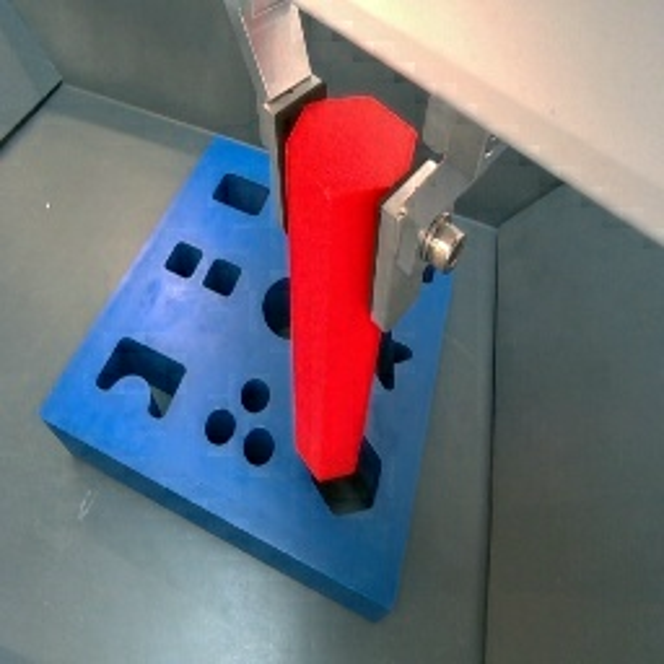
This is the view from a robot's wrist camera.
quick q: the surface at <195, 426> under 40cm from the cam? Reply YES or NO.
YES
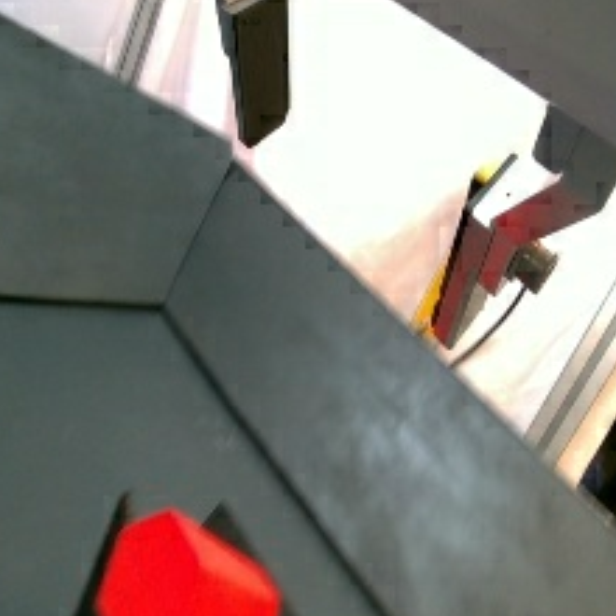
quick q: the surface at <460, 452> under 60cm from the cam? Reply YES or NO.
YES
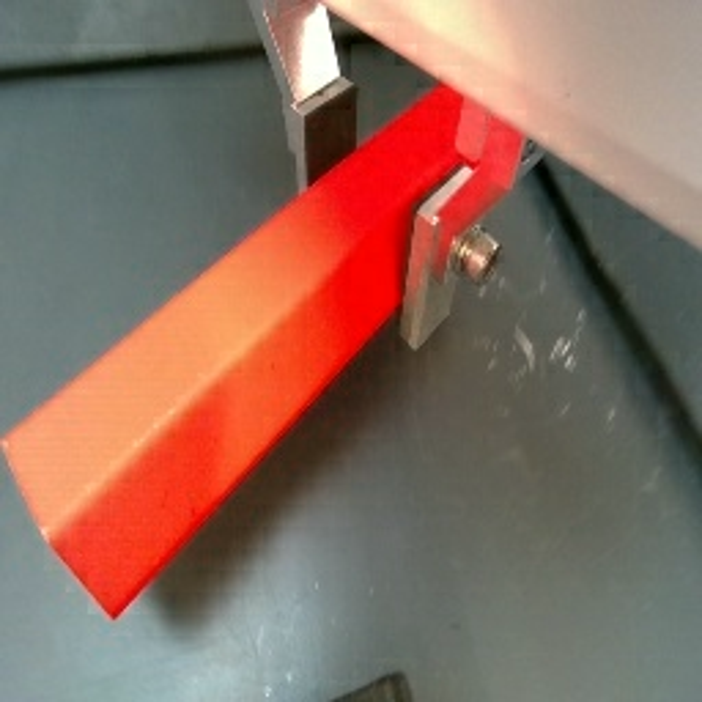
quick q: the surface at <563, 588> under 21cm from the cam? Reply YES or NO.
YES
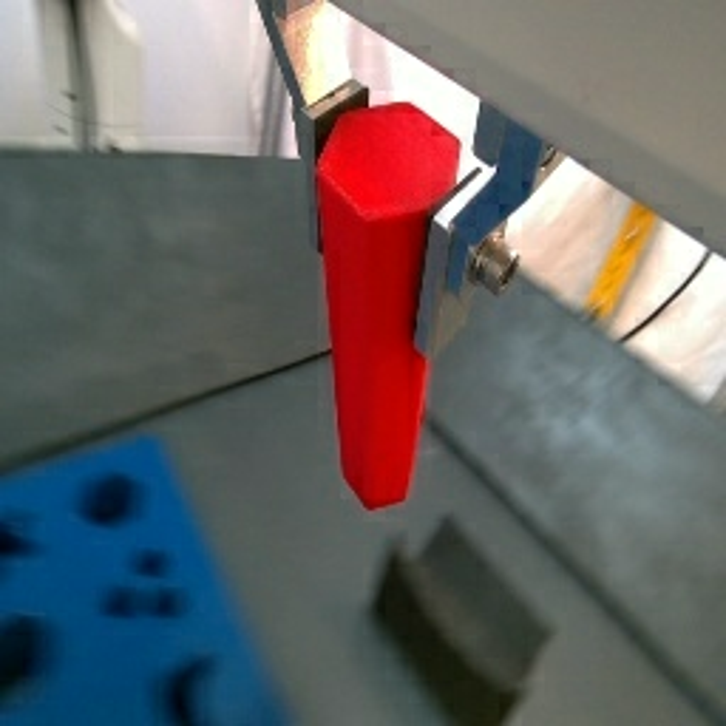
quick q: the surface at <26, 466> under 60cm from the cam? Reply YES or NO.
YES
